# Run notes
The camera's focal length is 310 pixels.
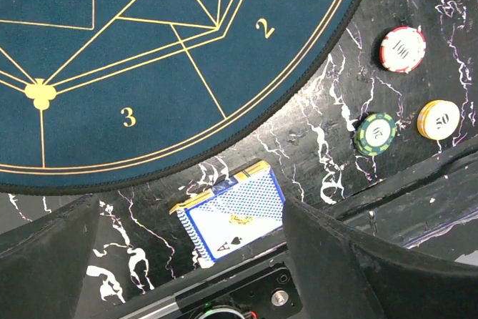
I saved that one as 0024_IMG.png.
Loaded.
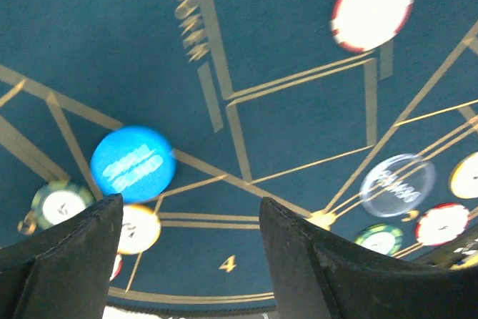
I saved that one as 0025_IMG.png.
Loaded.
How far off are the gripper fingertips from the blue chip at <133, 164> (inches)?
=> 2.3 inches
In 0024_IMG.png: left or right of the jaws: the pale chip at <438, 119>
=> right
